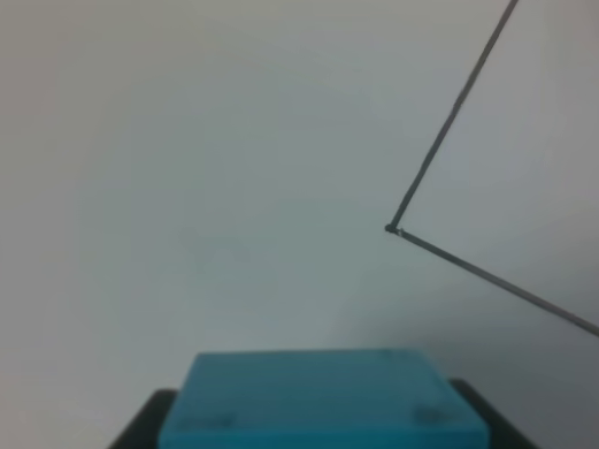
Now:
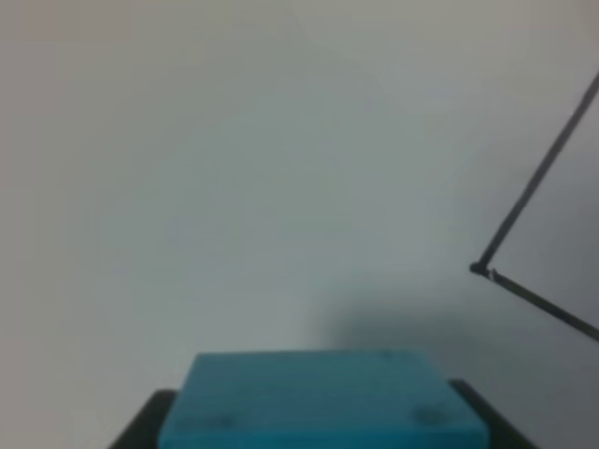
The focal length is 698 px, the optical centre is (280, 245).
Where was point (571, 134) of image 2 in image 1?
[453, 128]
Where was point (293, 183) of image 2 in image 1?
[253, 173]
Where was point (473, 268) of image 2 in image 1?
[387, 229]
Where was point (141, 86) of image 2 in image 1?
[136, 106]
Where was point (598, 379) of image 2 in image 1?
[479, 303]
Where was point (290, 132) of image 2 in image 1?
[250, 136]
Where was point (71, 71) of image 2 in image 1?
[81, 97]
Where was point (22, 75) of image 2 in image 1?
[42, 101]
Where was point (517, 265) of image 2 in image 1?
[419, 224]
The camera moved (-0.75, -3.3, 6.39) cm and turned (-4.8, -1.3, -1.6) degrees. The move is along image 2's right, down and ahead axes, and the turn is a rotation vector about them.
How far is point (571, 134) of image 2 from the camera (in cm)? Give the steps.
Match in image 1: (453, 128)
Lens distortion: small
With the camera's turn undone = (453, 128) rotated by (4.8, 1.3, 1.6) degrees = (477, 71)
Parallax in x = 477 - 571 = -94 px
Pixels from centre = 477 - 280 = 197 px
Depth = (focal length · move right - pixels from centre · move ahead) / parallax = (698 · (-0.75) - 197 · 6.39) / (-94) = (-523.5 - 1258.83) / (-94) = -1782.33 / (-94) = 19.0 cm
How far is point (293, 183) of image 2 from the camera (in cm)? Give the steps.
Match in image 1: (253, 173)
Lens distortion: small
With the camera's turn undone = (253, 173) rotated by (4.8, 1.3, 1.6) degrees = (271, 113)
Parallax in y = 113 - 183 = -70 px
Pixels from centre = 113 - 245 = -132 px
Depth = (focal length · move down - pixels from centre · move ahead) / parallax = (698 · (-3.3) - (-132) · 6.39) / (-70) = (-2303.4 - (-843.48)) / (-70) = -1459.92 / (-70) = 20.9 cm
